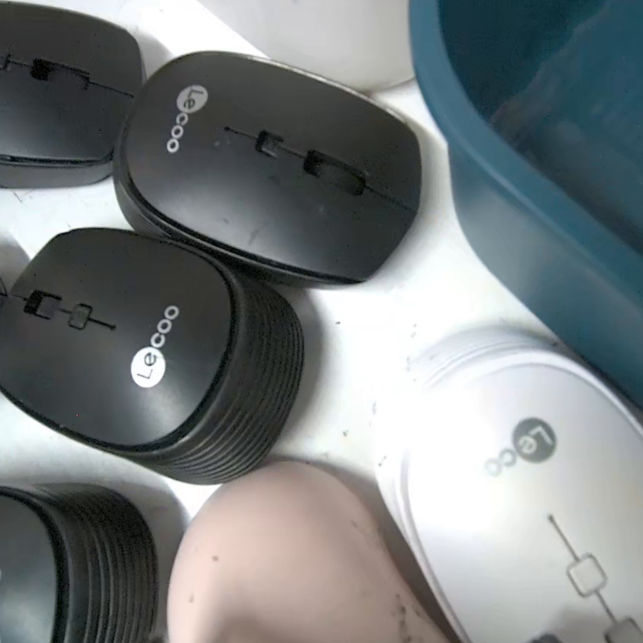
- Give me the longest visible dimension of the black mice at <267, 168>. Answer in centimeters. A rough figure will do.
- 9 cm
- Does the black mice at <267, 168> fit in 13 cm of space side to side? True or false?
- True
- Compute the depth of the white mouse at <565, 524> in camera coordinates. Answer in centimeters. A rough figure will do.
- 10 cm
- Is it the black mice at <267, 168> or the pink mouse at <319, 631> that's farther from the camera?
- The black mice
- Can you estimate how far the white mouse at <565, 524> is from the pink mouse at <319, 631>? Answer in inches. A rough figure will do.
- 2 in
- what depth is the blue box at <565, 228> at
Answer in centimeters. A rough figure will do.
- 8 cm
